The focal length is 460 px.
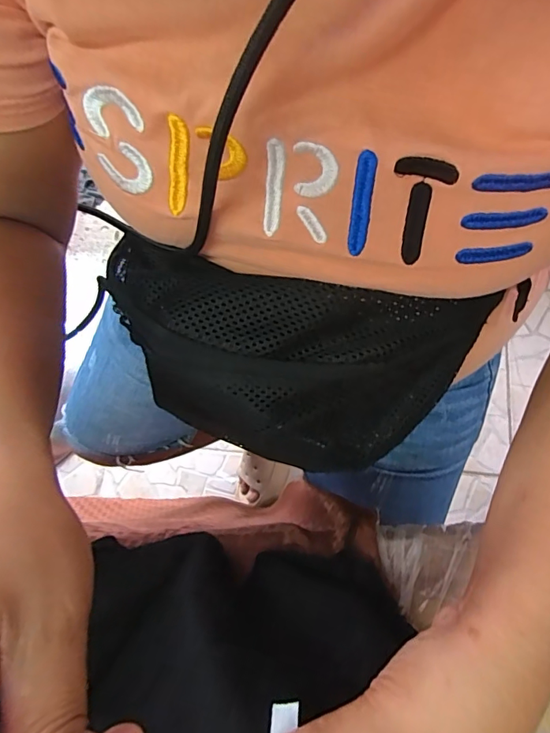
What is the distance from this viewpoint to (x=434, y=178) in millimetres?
167

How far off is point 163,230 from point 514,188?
160 mm

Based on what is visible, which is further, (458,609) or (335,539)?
(335,539)

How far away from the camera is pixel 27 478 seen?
0.533ft

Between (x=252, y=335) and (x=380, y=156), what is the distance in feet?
0.380

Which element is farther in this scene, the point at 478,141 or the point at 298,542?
the point at 298,542

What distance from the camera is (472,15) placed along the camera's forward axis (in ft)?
0.447

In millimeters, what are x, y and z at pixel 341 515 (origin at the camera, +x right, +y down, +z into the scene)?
(49, 105, 326)

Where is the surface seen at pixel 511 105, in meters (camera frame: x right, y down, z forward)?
(0.080, -0.088, 0.145)

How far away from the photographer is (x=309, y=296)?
0.809 feet

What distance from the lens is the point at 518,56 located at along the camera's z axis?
137 millimetres

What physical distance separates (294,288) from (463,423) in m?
0.291

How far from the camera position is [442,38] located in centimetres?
14.3

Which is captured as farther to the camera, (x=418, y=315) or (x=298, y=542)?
(x=298, y=542)

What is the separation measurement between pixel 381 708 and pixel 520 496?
0.347 feet

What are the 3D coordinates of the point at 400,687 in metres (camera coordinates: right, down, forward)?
(0.049, 0.122, 0.176)

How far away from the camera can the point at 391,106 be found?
15.9 centimetres

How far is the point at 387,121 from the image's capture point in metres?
0.162

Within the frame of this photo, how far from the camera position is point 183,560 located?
0.996 ft

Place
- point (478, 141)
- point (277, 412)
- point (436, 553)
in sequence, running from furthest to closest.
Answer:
point (436, 553)
point (277, 412)
point (478, 141)

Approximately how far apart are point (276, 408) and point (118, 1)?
0.606ft

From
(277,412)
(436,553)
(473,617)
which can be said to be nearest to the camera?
(473,617)

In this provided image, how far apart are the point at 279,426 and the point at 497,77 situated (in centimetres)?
18.9
